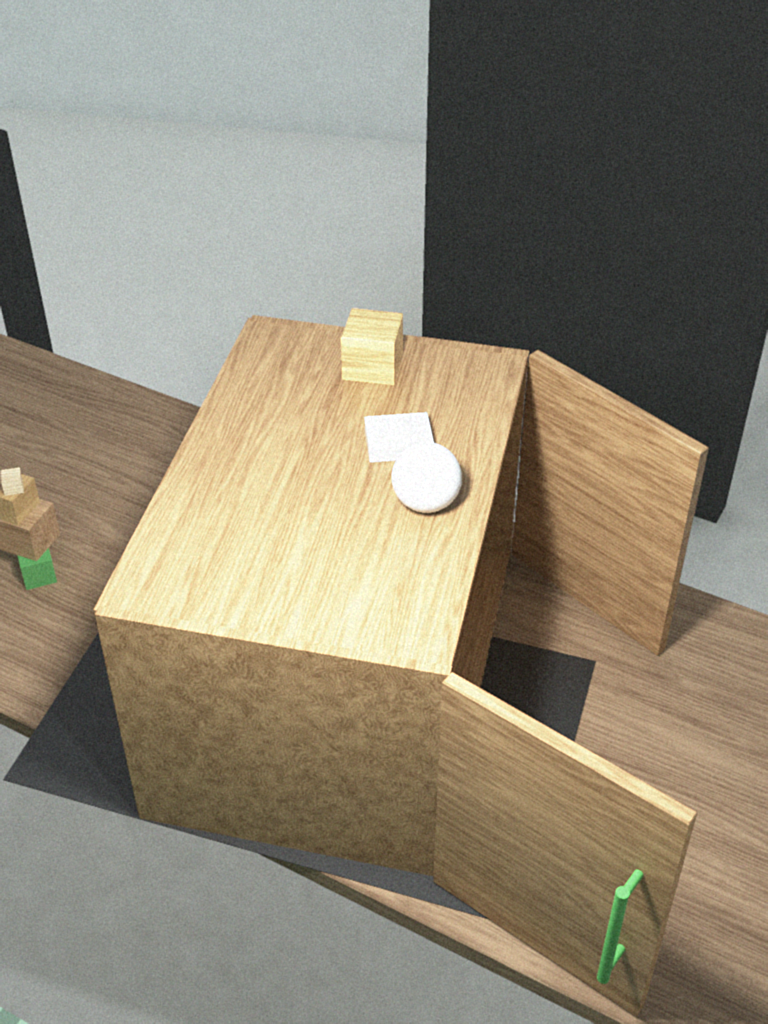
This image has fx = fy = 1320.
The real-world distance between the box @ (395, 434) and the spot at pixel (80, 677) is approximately 49cm.
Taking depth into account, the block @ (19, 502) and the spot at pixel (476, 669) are 58cm apart.
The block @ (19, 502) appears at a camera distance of 157cm.
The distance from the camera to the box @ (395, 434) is 132cm.
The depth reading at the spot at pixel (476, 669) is 152cm.
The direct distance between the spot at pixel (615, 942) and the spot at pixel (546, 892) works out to 10cm.
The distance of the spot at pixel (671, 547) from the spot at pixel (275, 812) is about 51cm.
